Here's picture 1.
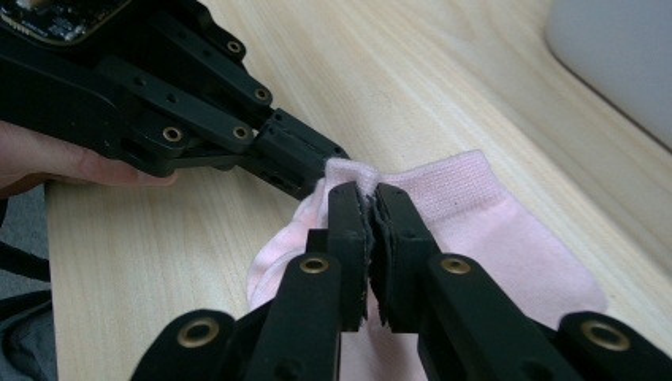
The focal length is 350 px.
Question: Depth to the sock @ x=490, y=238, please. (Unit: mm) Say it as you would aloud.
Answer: one hundred two millimetres

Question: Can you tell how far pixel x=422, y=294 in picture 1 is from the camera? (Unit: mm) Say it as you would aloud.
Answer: seventy-one millimetres

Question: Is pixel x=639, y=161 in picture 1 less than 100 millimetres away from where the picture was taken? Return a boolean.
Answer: false

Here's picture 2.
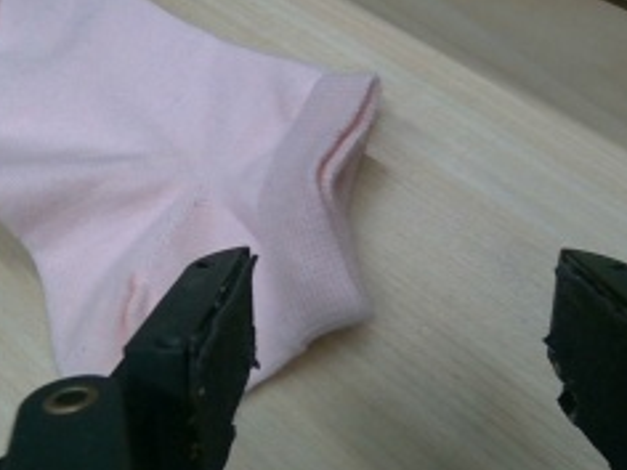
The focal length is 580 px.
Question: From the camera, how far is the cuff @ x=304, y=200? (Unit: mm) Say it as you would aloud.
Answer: one hundred thirty-one millimetres

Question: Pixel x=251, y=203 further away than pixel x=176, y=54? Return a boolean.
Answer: false

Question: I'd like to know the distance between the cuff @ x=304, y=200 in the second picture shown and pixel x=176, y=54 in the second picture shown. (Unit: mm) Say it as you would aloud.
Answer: seventy-three millimetres

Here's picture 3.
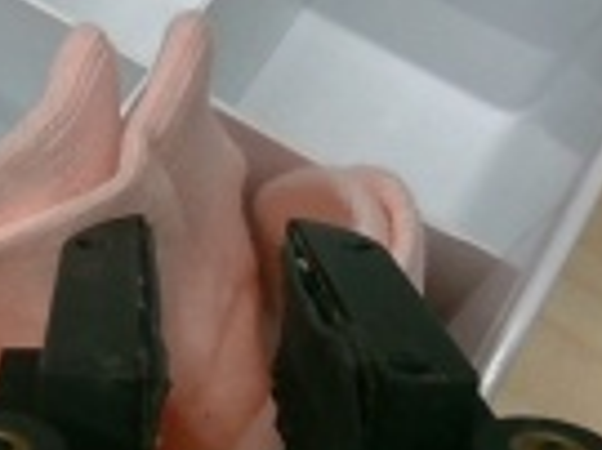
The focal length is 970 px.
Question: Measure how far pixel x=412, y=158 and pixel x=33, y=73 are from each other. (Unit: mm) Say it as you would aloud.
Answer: eighty-four millimetres

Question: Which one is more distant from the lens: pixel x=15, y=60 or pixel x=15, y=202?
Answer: pixel x=15, y=60

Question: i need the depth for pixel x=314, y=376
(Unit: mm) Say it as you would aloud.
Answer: eighty-four millimetres

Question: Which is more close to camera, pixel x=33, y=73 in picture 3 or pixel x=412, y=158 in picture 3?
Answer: pixel x=33, y=73 in picture 3

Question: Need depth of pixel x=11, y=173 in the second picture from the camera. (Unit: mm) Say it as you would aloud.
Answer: one hundred forty-seven millimetres

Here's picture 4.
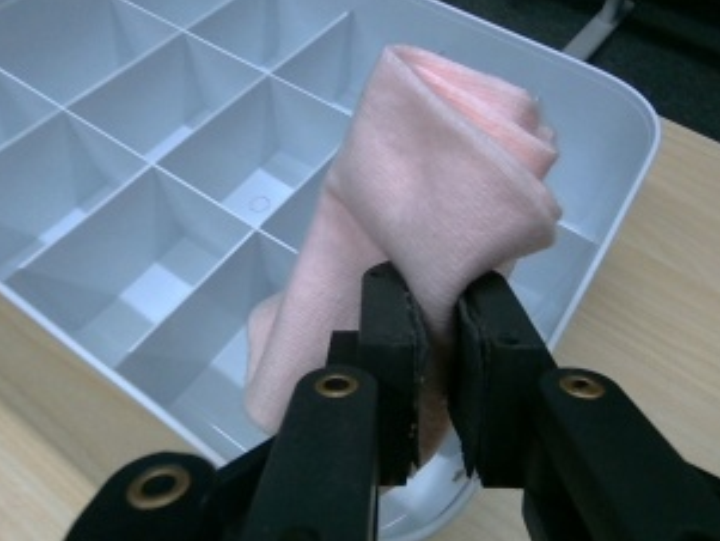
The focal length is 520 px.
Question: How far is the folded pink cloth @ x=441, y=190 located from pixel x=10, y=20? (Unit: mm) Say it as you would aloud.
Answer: two hundred eighty-eight millimetres

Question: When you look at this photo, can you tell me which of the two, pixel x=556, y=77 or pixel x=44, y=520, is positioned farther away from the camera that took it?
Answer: pixel x=556, y=77

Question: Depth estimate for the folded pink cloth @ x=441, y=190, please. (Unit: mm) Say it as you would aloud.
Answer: eighty-seven millimetres

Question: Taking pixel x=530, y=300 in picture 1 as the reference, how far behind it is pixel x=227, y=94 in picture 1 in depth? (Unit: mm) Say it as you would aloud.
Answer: twenty-seven millimetres

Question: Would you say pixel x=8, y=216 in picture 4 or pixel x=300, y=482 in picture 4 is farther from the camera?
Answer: pixel x=8, y=216 in picture 4

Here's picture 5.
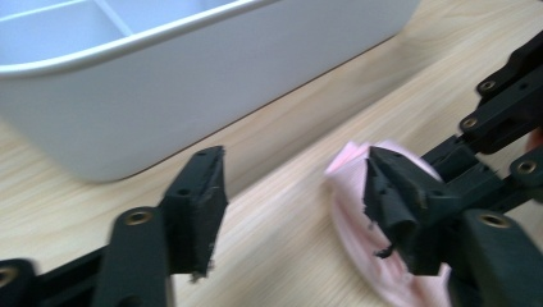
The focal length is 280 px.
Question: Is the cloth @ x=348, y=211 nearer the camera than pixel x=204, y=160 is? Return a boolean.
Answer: false

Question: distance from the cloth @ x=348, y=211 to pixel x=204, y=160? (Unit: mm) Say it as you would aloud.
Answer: eighty-three millimetres

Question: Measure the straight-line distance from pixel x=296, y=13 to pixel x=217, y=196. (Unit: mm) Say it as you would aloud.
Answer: ninety-seven millimetres

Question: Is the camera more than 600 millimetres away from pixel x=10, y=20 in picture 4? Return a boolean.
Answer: false

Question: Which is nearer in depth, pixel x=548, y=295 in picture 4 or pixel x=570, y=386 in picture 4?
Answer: pixel x=570, y=386 in picture 4

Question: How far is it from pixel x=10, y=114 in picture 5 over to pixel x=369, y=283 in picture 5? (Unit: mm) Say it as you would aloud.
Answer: one hundred fifty-eight millimetres

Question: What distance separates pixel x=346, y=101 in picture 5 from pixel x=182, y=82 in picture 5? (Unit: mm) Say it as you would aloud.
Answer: one hundred twenty millimetres

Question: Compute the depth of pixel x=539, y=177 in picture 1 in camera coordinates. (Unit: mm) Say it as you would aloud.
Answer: one hundred forty-six millimetres

